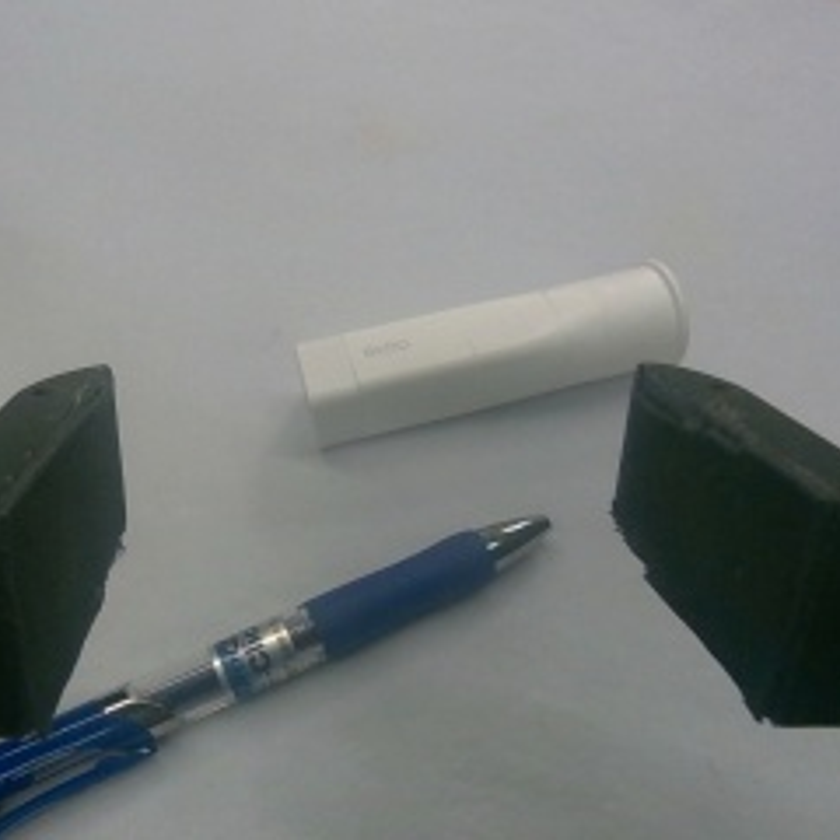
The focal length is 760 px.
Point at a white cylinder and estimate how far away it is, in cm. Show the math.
Pixel: (425, 369)
Edge pixels: (311, 395), (681, 306)
Size in the image = sqrt((681 - 311)^2 + (395 - 306)^2) = 381 px
True size ≈ 8.6 cm
Depth = focal length * true size / size in the image = 760 * 8.6 / 381 = 17.2 cm
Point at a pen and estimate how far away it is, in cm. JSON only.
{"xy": [15, 778], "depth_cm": 13.7}
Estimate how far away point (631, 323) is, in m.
0.171
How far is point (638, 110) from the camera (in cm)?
25.6
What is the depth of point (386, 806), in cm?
13.3
